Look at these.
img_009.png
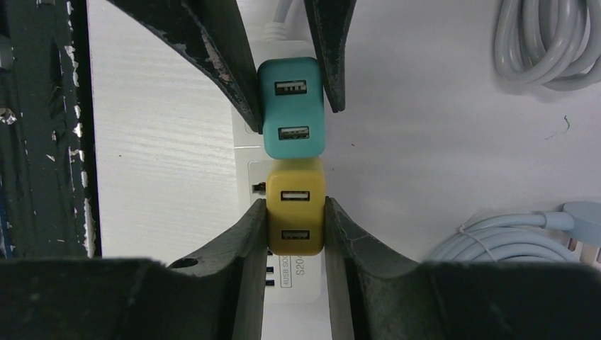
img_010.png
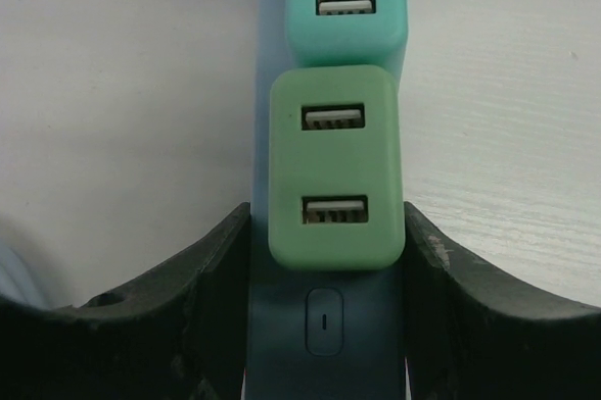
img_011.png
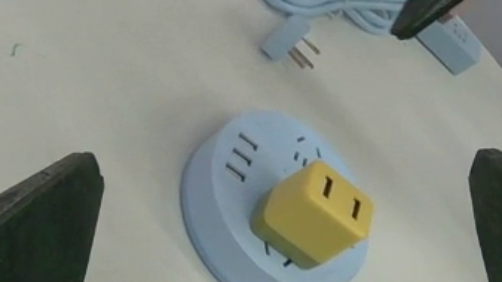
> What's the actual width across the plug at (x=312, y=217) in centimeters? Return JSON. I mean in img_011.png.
{"answer_cm": 4.7}
